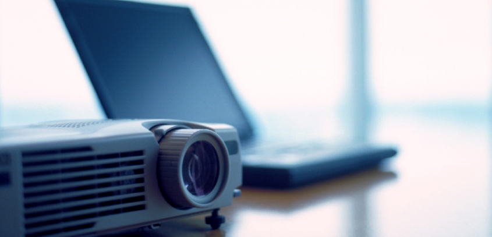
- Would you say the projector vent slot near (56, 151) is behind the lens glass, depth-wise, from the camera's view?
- No.
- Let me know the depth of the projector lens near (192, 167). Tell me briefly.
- It's about 521 millimeters away.
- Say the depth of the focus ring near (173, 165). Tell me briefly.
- Roughly 487 millimeters.
